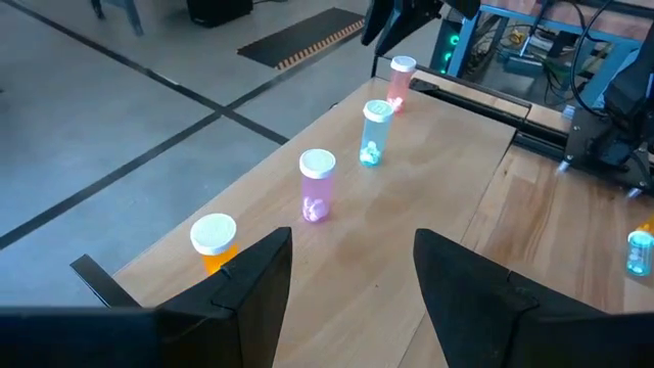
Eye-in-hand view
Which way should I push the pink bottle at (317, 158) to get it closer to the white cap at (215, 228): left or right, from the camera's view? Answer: left
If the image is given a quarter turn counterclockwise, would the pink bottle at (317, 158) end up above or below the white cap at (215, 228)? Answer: above
